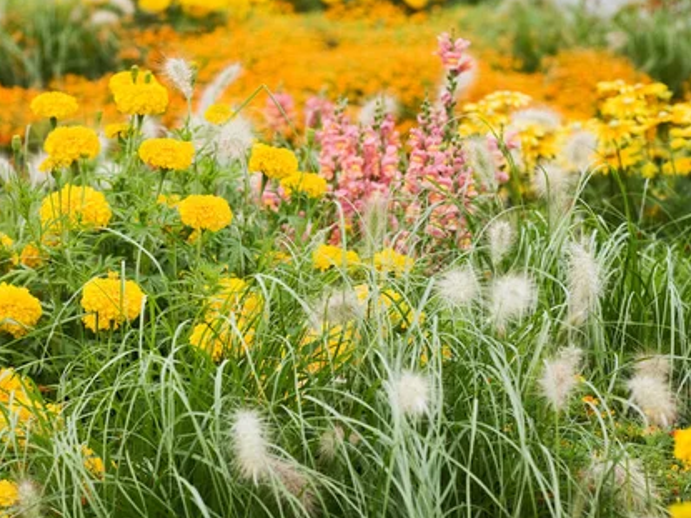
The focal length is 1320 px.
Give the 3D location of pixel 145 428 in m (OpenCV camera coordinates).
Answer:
(-0.45, 0.38, 2.97)

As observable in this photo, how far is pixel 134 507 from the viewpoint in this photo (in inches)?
111

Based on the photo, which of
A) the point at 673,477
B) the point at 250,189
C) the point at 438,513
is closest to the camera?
the point at 438,513

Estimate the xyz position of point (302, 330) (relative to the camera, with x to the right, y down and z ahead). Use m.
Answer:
(-0.11, 0.17, 3.21)

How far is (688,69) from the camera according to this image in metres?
8.96

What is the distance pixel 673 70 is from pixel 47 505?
23.1ft

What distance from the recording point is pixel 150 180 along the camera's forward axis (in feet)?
13.1

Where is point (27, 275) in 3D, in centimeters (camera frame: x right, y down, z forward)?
(-89, 5, 367)

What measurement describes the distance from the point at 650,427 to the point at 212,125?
5.74 feet

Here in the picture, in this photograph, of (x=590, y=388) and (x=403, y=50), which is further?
(x=403, y=50)

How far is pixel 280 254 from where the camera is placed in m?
3.93

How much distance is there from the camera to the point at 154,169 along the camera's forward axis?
175 inches

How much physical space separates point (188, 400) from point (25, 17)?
6558 millimetres

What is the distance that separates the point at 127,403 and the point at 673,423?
1.47m

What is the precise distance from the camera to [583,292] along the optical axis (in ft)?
10.2

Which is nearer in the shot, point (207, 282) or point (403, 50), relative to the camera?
point (207, 282)

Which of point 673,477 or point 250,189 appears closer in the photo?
point 673,477

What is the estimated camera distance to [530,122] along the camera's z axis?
520 cm

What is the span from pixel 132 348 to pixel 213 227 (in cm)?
40

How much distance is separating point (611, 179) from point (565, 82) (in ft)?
10.1

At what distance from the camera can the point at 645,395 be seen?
8.51 ft

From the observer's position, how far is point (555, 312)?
3645 mm

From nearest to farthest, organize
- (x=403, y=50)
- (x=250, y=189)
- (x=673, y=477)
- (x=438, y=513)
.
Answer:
1. (x=438, y=513)
2. (x=673, y=477)
3. (x=250, y=189)
4. (x=403, y=50)
